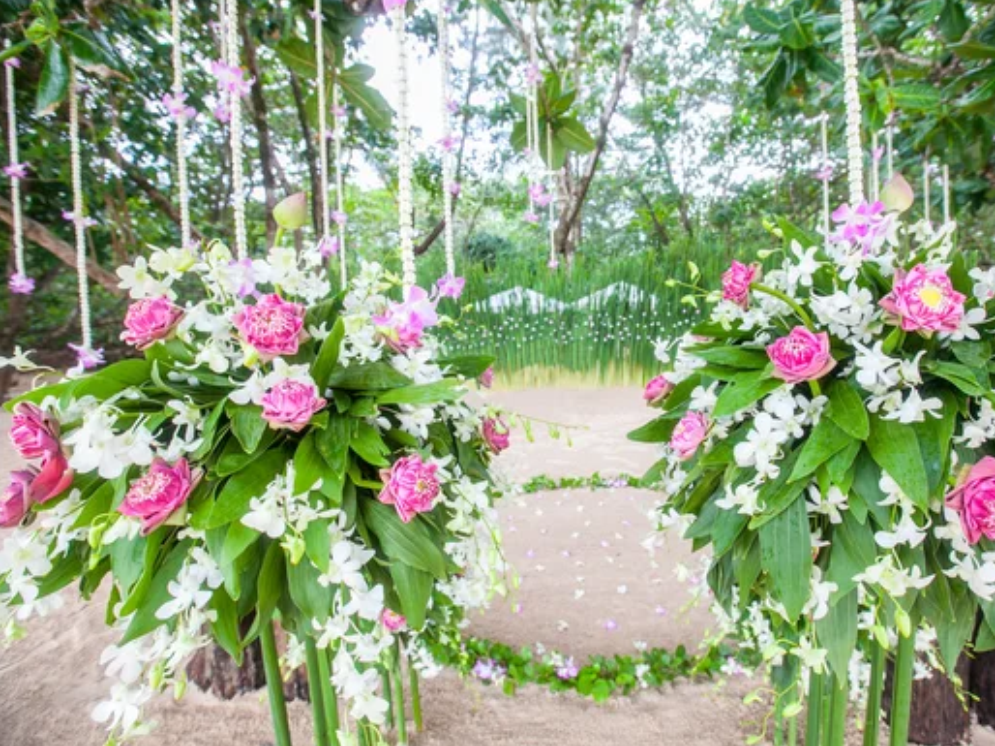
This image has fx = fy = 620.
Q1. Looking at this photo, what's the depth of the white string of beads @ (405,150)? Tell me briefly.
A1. 0.727 m from the camera.

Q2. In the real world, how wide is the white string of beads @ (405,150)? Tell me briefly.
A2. Roughly 0.014 m.

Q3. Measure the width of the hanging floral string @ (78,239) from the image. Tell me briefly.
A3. That'd be about 0.013 m.

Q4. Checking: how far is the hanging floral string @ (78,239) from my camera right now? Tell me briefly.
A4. Depth: 0.996 m.

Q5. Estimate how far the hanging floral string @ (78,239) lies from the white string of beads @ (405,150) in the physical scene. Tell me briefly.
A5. Around 0.655 m, point to point.

